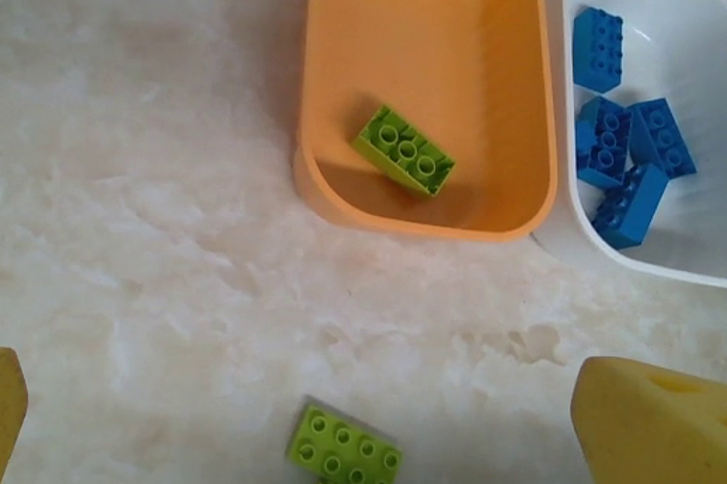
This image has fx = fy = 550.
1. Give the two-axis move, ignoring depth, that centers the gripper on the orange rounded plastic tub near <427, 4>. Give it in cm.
right: 9.9 cm, up: 0.5 cm
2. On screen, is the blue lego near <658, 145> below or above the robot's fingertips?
above
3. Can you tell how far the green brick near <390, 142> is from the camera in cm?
36.0 cm
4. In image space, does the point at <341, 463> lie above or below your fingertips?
below
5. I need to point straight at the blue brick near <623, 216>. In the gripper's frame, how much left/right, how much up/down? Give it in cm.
right: 22.6 cm, down: 11.9 cm
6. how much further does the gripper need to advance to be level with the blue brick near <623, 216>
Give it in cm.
26.3 cm
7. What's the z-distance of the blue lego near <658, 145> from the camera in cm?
42.0 cm
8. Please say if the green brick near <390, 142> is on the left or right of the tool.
right
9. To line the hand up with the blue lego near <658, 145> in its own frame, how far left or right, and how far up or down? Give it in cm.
right: 27.6 cm, down: 8.9 cm
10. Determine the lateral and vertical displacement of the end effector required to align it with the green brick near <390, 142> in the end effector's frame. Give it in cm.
right: 5.9 cm, down: 6.5 cm
